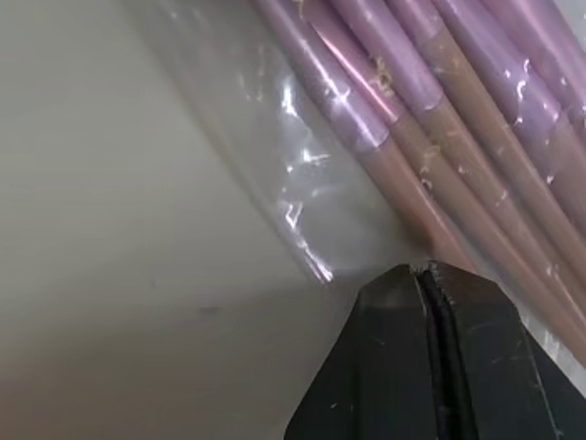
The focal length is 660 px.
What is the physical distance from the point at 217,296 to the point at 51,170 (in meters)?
0.02

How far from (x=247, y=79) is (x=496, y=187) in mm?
47

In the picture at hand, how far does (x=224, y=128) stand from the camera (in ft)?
0.28

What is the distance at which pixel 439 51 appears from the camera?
101mm

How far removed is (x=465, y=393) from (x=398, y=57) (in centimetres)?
5.3

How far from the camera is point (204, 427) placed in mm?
81

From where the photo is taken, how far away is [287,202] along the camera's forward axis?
89mm

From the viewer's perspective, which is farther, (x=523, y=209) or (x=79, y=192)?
(x=523, y=209)

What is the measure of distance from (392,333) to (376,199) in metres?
0.03

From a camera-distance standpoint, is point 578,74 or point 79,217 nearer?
point 79,217

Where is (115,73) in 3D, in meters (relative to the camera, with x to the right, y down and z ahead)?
(-0.020, -0.017, 0.078)

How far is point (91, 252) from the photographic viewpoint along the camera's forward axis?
7.5cm

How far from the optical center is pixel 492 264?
10.9cm

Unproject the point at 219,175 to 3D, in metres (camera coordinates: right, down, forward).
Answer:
(-0.009, -0.006, 0.084)

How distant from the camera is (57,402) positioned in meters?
0.07

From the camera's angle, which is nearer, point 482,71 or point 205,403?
point 205,403

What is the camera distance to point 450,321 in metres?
0.08

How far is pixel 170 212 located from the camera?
8.1cm

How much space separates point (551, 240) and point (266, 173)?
0.193 feet

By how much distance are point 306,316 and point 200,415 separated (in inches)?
0.75

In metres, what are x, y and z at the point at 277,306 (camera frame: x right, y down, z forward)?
(-0.002, 0.011, 0.087)
